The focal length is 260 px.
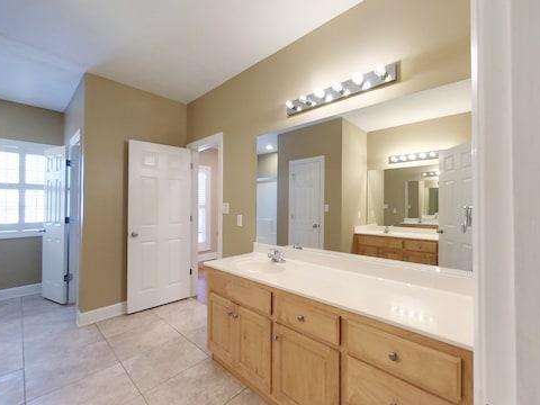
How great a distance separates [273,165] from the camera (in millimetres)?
2355

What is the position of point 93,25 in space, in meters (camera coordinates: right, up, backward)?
(-1.34, 1.38, -2.16)

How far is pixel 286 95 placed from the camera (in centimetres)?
226

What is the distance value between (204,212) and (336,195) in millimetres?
4251

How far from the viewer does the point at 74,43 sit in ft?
7.93

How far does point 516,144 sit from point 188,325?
3005mm

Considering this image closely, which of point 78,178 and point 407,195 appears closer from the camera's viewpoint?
point 407,195

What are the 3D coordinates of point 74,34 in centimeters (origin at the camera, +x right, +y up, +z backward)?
(-157, 137, -229)

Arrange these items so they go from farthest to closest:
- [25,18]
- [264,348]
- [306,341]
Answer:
1. [25,18]
2. [264,348]
3. [306,341]

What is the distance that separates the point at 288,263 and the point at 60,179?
326 centimetres

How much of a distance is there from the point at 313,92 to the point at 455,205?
1.28 metres

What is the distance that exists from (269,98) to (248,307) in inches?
70.8

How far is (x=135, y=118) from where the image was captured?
325 cm

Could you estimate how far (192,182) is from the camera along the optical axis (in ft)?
11.8

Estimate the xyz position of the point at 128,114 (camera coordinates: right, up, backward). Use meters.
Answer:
(-1.61, 1.03, -3.19)

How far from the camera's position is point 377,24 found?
1.61 metres

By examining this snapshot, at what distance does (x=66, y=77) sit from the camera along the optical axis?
3.03 metres

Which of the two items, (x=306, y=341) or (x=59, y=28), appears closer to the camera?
(x=306, y=341)

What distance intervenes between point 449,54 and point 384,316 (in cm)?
138

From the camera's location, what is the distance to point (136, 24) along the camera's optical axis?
6.95 feet

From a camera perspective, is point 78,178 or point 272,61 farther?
point 78,178

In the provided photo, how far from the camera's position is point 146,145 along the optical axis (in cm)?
318

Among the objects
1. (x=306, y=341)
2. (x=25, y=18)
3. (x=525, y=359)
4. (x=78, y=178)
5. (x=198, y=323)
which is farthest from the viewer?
(x=78, y=178)
